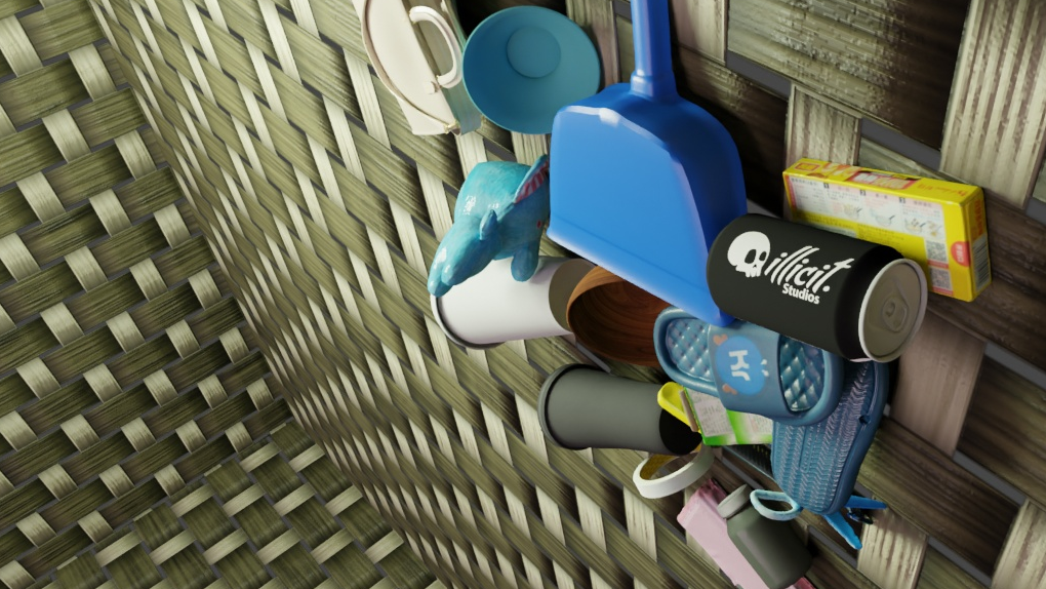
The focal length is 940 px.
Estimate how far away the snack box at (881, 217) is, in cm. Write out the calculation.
Edges: (786, 208), (989, 243)
Physical size parallel to the image plane ≈ 14.4 cm
Size in pixels = √((989 − 786)² + (243 − 208)²) = 206 px
Distance = focal length × physical size ÷ size in pixels = 940 × 14.4 ÷ 206 = 65.7 cm
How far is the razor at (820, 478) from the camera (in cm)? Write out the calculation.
Edges: (771, 446), (871, 445)
Physical size parallel to the image plane ≈ 9.6 cm
Size in pixels = √((871 − 771)² + (446 − 445)²) = 100 px
Distance = focal length × physical size ÷ size in pixels = 940 × 9.6 ÷ 100 = 90.2 cm
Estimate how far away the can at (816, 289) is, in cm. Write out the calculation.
Edges: (710, 247), (921, 323)
Physical size parallel to the image plane ≈ 15.8 cm
Size in pixels = √((921 − 710)² + (323 − 247)²) = 224 px
Distance = focal length × physical size ÷ size in pixels = 940 × 15.8 ÷ 224 = 66.3 cm
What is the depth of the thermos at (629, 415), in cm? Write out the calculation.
Edges: (541, 426), (700, 436)
Physical size parallel to the image plane ≈ 18.3 cm
Size in pixels = √((700 − 541)² + (436 − 426)²) = 159 px
Distance = focal length × physical size ÷ size in pixels = 940 × 18.3 ÷ 159 = 108.2 cm
